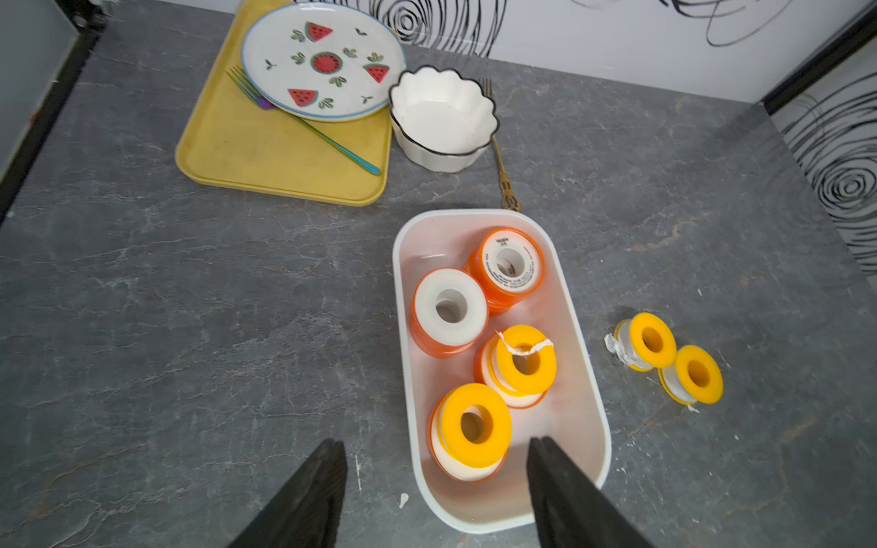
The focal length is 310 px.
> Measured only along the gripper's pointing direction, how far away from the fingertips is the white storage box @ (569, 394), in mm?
148 mm forward.
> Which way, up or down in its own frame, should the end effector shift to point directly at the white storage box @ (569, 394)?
It's down in the gripper's frame.
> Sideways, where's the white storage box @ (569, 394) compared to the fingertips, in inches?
Around 4.9 in right.
